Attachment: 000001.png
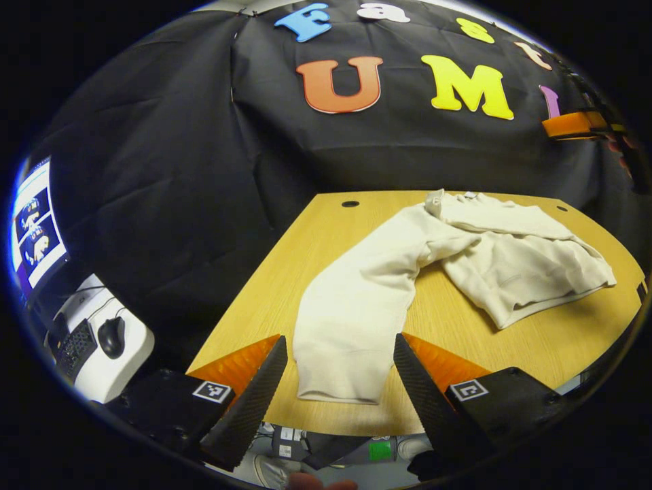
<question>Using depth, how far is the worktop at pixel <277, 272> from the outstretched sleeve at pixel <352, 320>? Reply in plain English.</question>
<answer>The distance separating the worktop at pixel <277, 272> and the outstretched sleeve at pixel <352, 320> is roughly 16.6 cm.</answer>
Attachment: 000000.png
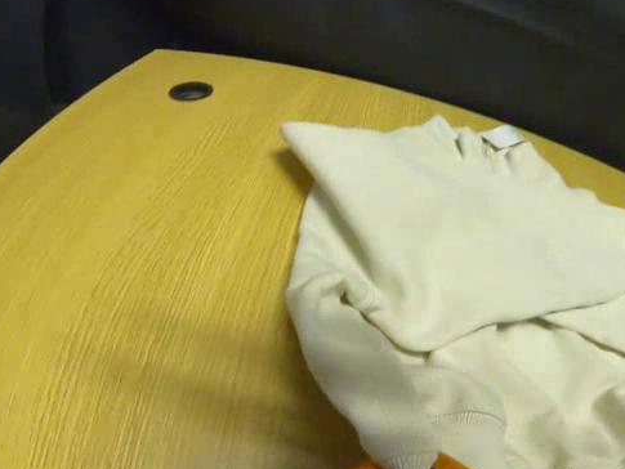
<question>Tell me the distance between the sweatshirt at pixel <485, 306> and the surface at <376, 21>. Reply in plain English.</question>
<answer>The segment joining the sweatshirt at pixel <485, 306> and the surface at <376, 21> has a length of 46.9 cm.</answer>
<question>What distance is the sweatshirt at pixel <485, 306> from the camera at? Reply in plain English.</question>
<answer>The sweatshirt at pixel <485, 306> has a depth from the camera of 24.4 cm.</answer>
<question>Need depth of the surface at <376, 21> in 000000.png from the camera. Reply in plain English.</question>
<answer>The estimated depth of the surface at <376, 21> in 000000.png from the camera is 50.0 cm.</answer>
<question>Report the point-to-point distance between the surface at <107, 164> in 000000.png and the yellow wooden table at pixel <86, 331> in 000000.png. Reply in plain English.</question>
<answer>The distance separating the surface at <107, 164> in 000000.png and the yellow wooden table at pixel <86, 331> in 000000.png is roughly 19.0 cm.</answer>
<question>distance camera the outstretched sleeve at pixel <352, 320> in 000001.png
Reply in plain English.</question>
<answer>From the look of it, the outstretched sleeve at pixel <352, 320> in 000001.png is 21.5 cm from the camera.</answer>
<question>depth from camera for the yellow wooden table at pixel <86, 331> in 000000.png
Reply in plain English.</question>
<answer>The estimated depth of the yellow wooden table at pixel <86, 331> in 000000.png from the camera is 22.4 cm.</answer>
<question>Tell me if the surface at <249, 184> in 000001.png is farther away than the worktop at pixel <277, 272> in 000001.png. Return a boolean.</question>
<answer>True</answer>
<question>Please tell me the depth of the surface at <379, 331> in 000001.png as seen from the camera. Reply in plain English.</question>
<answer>From the look of it, the surface at <379, 331> in 000001.png is 19.8 cm from the camera.</answer>
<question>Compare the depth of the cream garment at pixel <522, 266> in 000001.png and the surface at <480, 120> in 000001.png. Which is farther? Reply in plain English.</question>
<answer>For the cream garment at pixel <522, 266> in 000001.png versus the surface at <480, 120> in 000001.png, the deeper object is the surface at <480, 120> in 000001.png.</answer>
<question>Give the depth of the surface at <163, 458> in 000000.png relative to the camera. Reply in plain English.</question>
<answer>The estimated depth of the surface at <163, 458> in 000000.png from the camera is 17.5 cm.</answer>
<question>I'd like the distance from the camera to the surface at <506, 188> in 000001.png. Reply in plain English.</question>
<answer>The camera's distance to the surface at <506, 188> in 000001.png comes out to 60.4 cm.</answer>
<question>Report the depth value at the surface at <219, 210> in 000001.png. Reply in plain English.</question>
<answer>The camera's distance to the surface at <219, 210> in 000001.png comes out to 67.3 cm.</answer>
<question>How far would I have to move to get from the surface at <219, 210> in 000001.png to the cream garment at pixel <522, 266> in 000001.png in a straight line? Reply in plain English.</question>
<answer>Measured point to point, the surface at <219, 210> in 000001.png and the cream garment at pixel <522, 266> in 000001.png are 80.4 cm apart.</answer>
